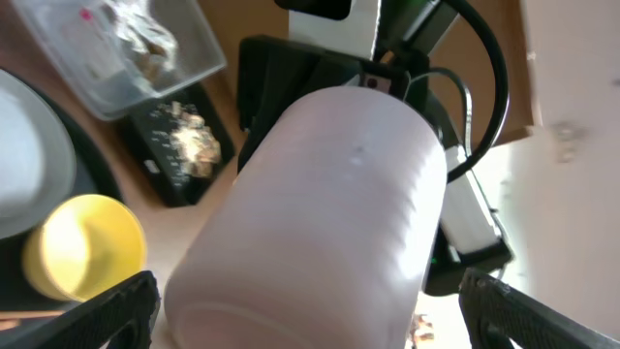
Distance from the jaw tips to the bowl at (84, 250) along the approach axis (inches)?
That'd be 8.9 inches.

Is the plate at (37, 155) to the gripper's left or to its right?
Left, no doubt.

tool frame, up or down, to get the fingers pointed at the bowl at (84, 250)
In the gripper frame, pointing straight at the bowl at (84, 250) requires the gripper to move down.

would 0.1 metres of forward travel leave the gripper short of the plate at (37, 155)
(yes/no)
yes

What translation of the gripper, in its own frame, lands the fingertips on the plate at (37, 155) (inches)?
In the gripper frame, the offset from the fingertips to the plate at (37, 155) is 12.3 inches to the left, 2.5 inches down and 10.2 inches forward.

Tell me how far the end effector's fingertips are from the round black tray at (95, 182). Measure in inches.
The gap is 17.0 inches.

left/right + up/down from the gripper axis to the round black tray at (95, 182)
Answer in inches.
It's 11.3 inches to the left and 4.7 inches down in the gripper's frame.

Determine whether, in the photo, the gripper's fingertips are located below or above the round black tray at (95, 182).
In the photo, the gripper's fingertips are below the round black tray at (95, 182).

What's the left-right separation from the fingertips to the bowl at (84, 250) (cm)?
Estimate: 27.2 centimetres to the left.

